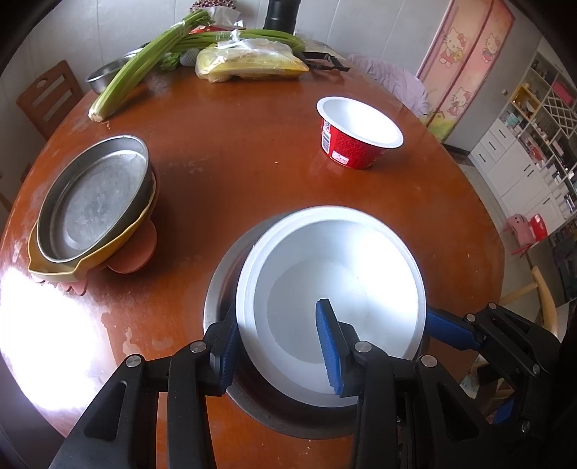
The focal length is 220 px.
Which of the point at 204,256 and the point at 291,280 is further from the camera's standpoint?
the point at 204,256

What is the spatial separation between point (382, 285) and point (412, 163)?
255 mm

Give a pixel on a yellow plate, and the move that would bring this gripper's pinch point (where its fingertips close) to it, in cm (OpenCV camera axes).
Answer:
[108, 248], offset (-11.6, -3.4, -1.7)

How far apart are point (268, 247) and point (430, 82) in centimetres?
197.0

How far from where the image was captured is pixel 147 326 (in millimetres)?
138

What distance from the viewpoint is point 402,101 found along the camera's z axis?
977mm

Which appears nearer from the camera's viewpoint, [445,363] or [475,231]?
[445,363]

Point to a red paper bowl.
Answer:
[356,133]

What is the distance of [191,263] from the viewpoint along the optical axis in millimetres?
167

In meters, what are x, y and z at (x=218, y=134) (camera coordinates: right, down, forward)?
(-0.083, -0.142, 0.245)

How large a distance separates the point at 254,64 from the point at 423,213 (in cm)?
37.4

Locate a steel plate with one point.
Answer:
(94, 198)

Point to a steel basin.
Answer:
(105, 73)

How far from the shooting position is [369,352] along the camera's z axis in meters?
0.074

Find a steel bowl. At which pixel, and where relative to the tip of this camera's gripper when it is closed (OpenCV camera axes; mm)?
(220,274), offset (-36, -20, -9)

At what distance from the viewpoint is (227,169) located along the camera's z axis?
0.217 meters

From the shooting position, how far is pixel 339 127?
0.197m

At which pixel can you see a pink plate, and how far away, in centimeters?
(137,252), 13.4 centimeters

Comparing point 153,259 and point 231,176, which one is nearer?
point 153,259

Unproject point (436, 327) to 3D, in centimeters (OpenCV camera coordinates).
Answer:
(9.2, 4.9, 10.6)

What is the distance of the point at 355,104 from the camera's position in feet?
0.795

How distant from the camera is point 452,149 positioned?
1.918 meters

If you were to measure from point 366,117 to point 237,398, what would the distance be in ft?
1.070
